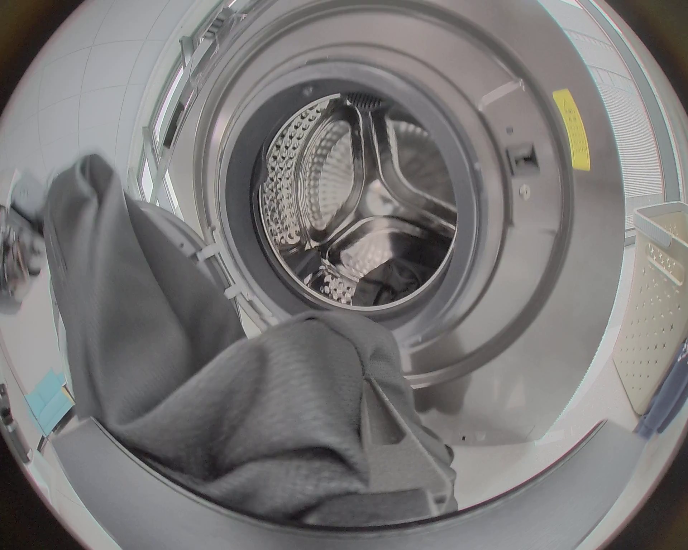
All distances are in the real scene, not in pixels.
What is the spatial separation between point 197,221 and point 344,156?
13.86 inches

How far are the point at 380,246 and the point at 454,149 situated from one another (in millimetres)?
370

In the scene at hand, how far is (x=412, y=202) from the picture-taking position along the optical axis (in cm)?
37.9

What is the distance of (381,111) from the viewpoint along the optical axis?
1.078 feet

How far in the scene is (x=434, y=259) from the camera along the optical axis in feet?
1.398

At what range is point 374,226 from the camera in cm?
44.8

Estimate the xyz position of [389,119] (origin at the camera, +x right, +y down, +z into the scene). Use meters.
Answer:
(0.098, -0.344, 0.329)

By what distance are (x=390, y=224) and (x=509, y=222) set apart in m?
0.333

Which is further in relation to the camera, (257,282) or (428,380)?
(257,282)

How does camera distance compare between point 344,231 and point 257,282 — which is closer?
point 257,282

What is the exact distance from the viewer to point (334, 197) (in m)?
0.466

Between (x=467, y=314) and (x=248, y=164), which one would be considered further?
(x=248, y=164)

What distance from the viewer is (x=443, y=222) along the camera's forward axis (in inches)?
14.84

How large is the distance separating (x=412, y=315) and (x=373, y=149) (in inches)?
14.17

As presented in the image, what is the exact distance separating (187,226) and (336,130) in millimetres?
397

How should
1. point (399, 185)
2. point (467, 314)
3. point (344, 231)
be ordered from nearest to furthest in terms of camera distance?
point (467, 314)
point (399, 185)
point (344, 231)

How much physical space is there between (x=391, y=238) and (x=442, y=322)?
31.4 cm

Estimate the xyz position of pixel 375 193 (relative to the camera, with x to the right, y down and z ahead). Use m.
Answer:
(0.069, -0.186, 0.400)

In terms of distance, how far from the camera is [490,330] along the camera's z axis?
148 millimetres

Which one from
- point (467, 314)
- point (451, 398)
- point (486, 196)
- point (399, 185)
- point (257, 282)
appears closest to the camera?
point (486, 196)

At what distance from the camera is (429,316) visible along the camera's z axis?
16.3 centimetres

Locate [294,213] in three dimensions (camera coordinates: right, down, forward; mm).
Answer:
(-148, -177, 514)

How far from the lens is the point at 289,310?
28.1 cm
